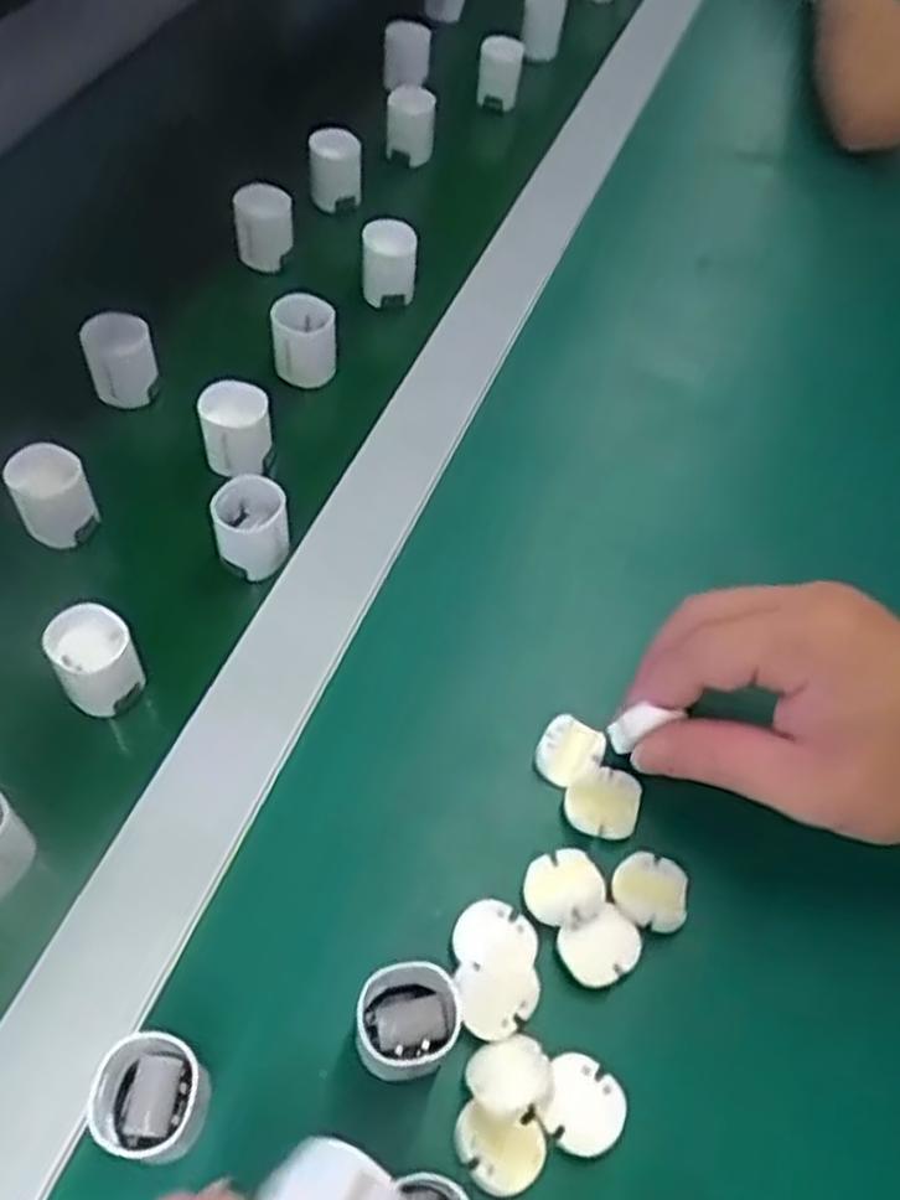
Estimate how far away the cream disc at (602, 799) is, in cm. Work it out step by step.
Edge pixels: (562, 803), (641, 803)
Real span: about 2.9 cm
Span in the image = 641 - 562 = 79 px
Focal length: about 940 px
Depth = focal length * real span / span in the image = 940 * 2.9 / 79 = 34.5 cm
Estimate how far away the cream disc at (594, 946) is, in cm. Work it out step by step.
Edge pixels: (565, 969), (637, 928)
Real span: about 2.9 cm
Span in the image = sqrt((637 - 565)^2 + (969 - 928)^2) = 83 px
Depth = focal length * real span / span in the image = 940 * 2.9 / 83 = 32.8 cm
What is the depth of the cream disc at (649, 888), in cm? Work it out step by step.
Edge pixels: (649, 852), (649, 931)
Real span: about 2.8 cm
Span in the image = 931 - 852 = 79 px
Depth = focal length * real span / span in the image = 940 * 2.8 / 79 = 33.3 cm
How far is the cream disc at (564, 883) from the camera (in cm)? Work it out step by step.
Edge pixels: (522, 888), (606, 888)
Real span: about 2.9 cm
Span in the image = 606 - 522 = 84 px
Depth = focal length * real span / span in the image = 940 * 2.9 / 84 = 32.5 cm
